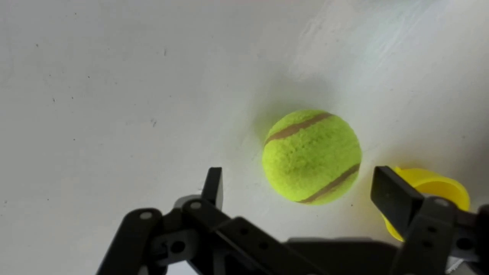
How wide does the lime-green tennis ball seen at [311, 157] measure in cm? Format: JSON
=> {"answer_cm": 6.2}
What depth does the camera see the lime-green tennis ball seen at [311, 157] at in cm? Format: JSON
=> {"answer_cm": 16.8}
